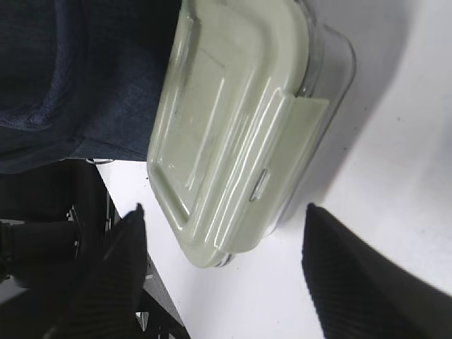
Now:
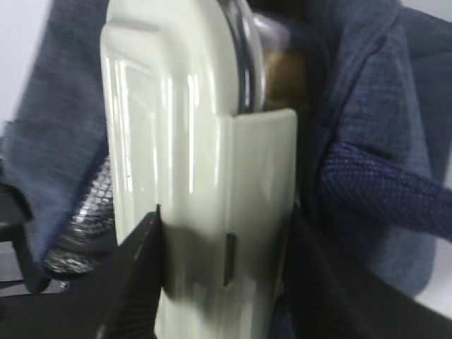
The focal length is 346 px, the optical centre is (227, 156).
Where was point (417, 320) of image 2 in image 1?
on the gripper
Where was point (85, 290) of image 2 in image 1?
on the gripper
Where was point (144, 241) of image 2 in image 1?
on the gripper
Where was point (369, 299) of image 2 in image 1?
on the gripper
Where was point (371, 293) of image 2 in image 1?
on the gripper
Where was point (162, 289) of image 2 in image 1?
on the gripper
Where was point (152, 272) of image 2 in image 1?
on the gripper
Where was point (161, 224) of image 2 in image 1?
on the gripper
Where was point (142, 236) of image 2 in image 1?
on the gripper
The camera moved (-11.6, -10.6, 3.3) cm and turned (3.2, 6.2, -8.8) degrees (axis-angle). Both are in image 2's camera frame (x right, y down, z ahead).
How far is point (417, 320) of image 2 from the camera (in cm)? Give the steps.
Same point in image 1: it moves with the camera, so can't triangulate
Depth ≈ 6.0 cm
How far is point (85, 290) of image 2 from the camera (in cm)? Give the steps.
Same point in image 1: it moves with the camera, so can't triangulate
Depth ≈ 7.2 cm
